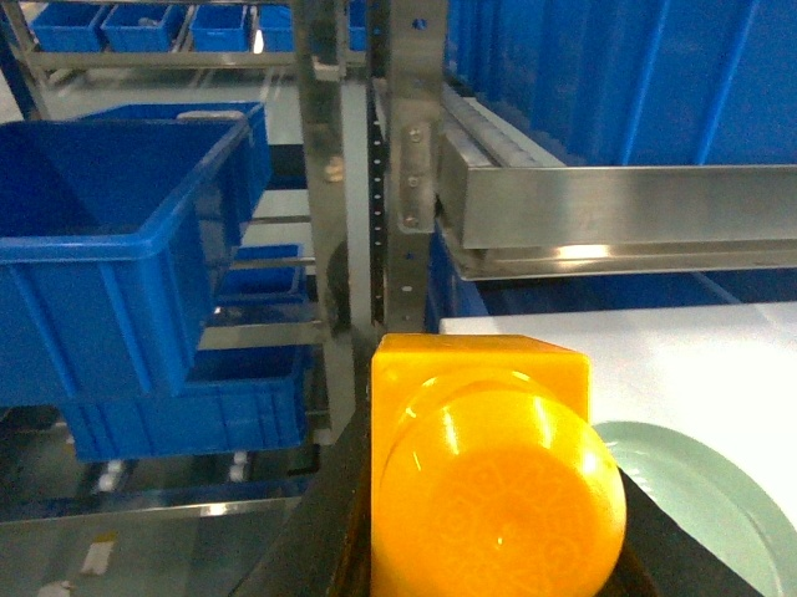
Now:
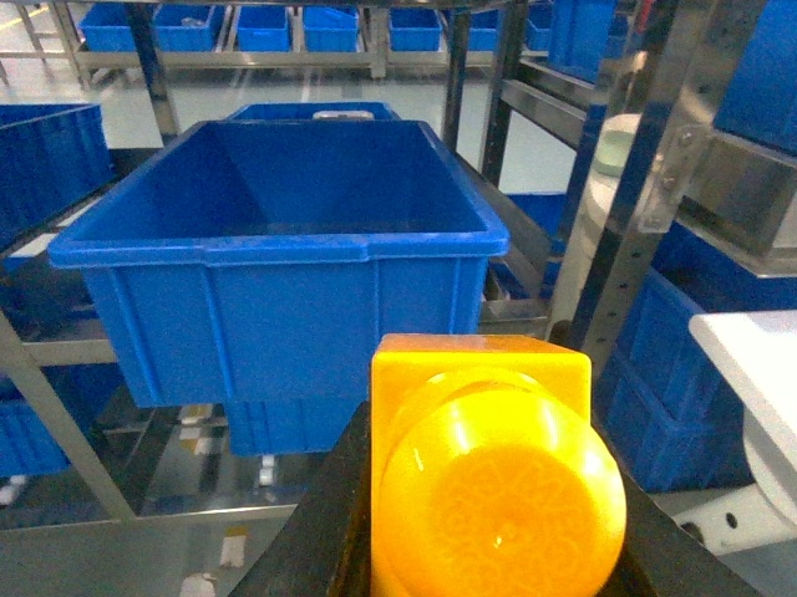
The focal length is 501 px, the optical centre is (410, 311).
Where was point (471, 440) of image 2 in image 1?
moved
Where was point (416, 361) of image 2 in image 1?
moved
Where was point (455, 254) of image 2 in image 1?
[77, 258]
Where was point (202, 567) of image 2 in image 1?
[62, 575]
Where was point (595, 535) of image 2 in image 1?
on the gripper
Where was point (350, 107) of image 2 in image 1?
[227, 107]
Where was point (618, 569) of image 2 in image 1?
on the gripper
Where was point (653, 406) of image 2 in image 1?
hidden
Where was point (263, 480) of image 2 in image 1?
[105, 486]
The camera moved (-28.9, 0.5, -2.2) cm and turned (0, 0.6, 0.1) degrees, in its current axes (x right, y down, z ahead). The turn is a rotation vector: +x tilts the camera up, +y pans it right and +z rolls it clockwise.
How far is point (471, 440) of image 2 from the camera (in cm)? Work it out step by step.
Same point in image 1: it moved, so can't triangulate
Depth by eye ≈ 6.1 cm
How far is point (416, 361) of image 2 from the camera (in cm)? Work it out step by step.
Same point in image 1: it moved, so can't triangulate
Depth by eye ≈ 7.2 cm
